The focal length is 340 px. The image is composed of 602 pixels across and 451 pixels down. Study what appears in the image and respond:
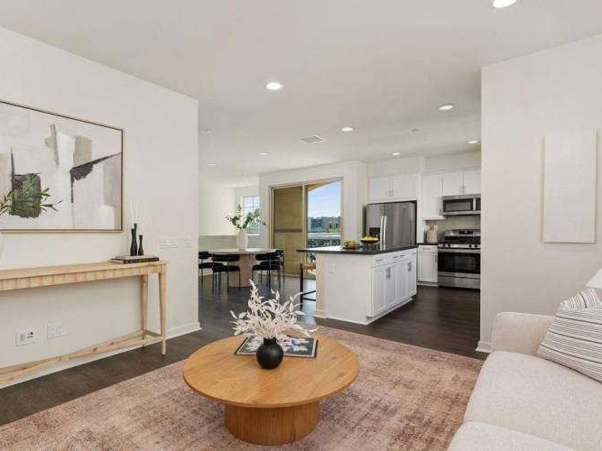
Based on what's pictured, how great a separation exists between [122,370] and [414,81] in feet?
12.8

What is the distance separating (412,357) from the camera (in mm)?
3088

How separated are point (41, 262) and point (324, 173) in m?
6.22

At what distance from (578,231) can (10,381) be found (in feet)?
15.2

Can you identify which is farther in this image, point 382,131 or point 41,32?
point 382,131

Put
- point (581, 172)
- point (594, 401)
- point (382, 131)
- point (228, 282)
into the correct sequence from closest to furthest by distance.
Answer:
point (594, 401), point (581, 172), point (382, 131), point (228, 282)

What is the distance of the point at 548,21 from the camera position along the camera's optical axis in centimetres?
256

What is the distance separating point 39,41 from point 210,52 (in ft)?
4.43

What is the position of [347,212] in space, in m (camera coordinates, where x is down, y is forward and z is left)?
(-0.30, 7.78, -1.06)

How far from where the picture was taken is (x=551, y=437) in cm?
124

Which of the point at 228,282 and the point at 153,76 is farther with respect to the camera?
the point at 228,282

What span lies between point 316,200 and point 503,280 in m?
5.58

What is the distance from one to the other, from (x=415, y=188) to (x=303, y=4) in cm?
550

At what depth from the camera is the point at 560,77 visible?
9.58ft

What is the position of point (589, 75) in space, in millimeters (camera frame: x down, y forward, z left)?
(-1216, 2811, -2336)

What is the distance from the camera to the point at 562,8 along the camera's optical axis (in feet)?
7.95

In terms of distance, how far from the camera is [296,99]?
4.05 m

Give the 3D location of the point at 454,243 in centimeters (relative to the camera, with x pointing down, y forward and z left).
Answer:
(37, 683, -304)

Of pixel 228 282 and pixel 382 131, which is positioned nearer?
pixel 382 131

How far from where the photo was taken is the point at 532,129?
9.99 ft

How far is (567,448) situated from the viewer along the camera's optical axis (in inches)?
44.1

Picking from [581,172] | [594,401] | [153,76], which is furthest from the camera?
[153,76]

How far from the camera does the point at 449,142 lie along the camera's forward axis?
20.3ft
